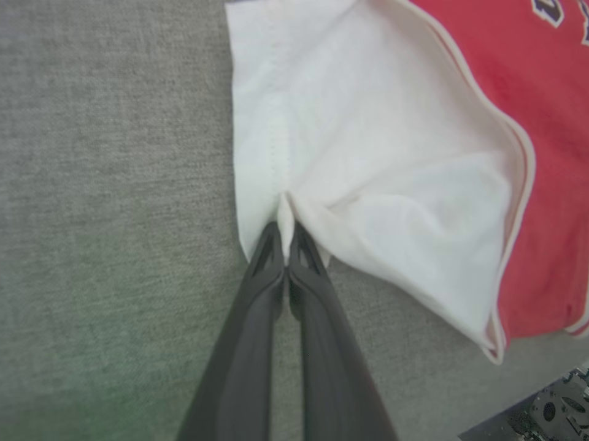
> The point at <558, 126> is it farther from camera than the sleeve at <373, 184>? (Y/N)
Y
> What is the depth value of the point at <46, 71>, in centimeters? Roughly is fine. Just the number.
8
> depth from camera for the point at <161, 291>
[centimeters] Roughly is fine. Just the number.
9
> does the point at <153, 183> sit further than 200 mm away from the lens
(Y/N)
N
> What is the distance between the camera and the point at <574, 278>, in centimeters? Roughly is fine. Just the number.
14
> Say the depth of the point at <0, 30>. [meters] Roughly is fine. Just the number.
0.07
